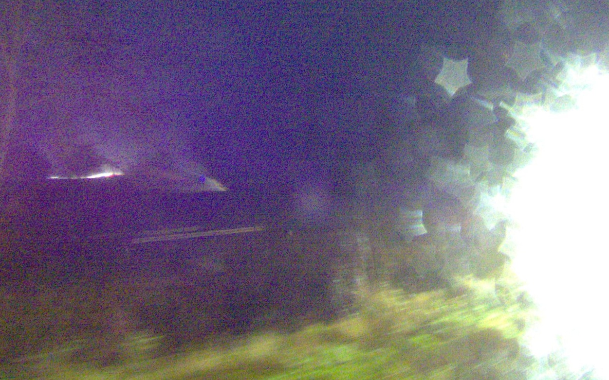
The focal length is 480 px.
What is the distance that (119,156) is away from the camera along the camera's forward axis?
2390cm

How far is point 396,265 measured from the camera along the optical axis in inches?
649

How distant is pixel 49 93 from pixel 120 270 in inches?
349

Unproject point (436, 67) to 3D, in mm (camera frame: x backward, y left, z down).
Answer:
(-2222, -625, -560)

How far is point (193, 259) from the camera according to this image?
3878 cm

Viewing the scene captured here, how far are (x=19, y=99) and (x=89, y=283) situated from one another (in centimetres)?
844

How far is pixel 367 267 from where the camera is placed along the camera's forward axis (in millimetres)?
21389

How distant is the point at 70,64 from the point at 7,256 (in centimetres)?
871

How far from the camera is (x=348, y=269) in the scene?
2019 centimetres

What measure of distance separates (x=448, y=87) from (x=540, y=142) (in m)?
45.8

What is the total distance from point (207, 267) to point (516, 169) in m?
29.3

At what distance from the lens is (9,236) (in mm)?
22320

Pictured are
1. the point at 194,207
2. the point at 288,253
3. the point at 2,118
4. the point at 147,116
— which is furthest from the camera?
the point at 194,207

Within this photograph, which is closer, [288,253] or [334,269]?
[334,269]

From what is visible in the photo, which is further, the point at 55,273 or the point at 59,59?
the point at 59,59

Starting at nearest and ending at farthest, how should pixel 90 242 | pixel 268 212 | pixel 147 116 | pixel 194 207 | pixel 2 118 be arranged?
pixel 2 118
pixel 147 116
pixel 90 242
pixel 268 212
pixel 194 207

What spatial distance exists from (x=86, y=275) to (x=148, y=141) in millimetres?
7153

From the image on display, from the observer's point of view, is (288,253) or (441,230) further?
(288,253)

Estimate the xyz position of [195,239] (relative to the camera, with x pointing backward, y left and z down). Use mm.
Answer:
(-36290, 7800, 3458)

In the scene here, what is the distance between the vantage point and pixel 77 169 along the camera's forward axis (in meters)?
24.0

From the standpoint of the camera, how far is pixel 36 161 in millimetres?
23238

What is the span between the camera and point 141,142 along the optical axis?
24651 mm

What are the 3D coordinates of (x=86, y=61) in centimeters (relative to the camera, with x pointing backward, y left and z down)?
(-2351, 998, -575)
